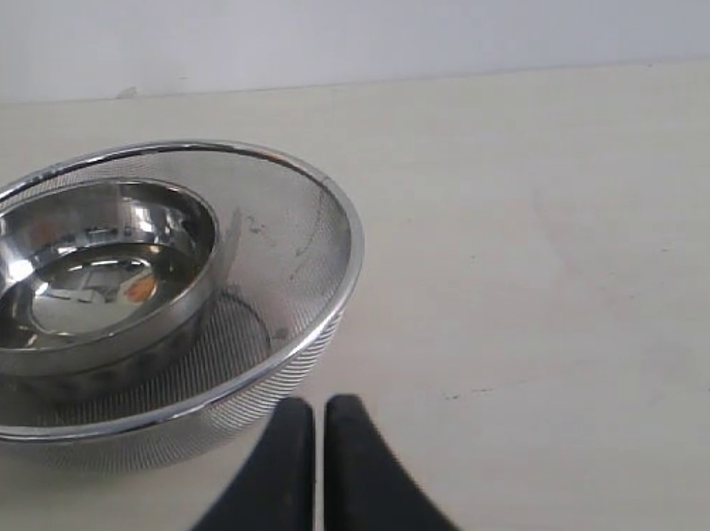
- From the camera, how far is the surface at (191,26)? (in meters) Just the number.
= 0.619
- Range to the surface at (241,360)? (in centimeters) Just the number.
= 30.5
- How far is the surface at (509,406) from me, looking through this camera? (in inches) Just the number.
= 12.8
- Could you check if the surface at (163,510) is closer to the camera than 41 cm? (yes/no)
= Yes.
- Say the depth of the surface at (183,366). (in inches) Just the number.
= 11.4
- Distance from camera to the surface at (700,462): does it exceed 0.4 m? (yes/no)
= No.
